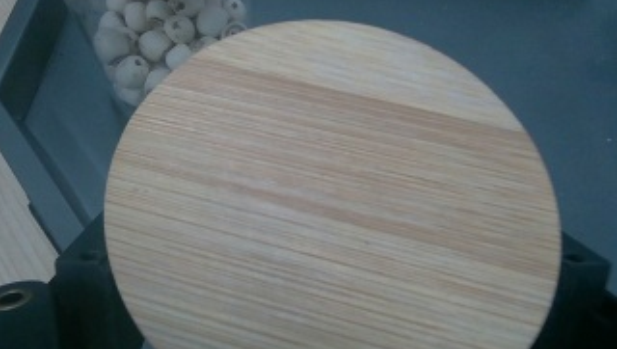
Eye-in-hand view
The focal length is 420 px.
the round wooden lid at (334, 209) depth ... 6.3 cm
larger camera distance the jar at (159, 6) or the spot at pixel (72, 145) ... The spot at pixel (72, 145)
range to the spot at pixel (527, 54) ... 20.5 cm
